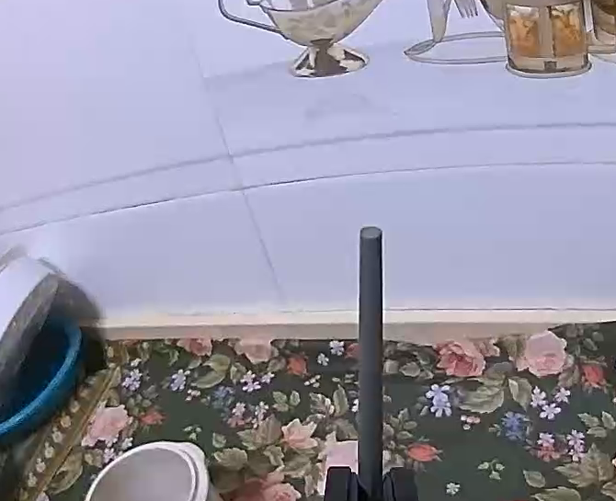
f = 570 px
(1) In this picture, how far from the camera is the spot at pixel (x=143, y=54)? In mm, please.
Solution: 416 mm
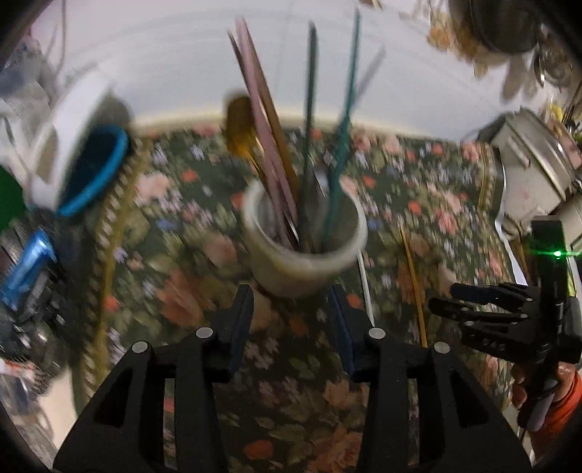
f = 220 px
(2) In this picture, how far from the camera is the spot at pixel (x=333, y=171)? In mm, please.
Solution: 171 mm
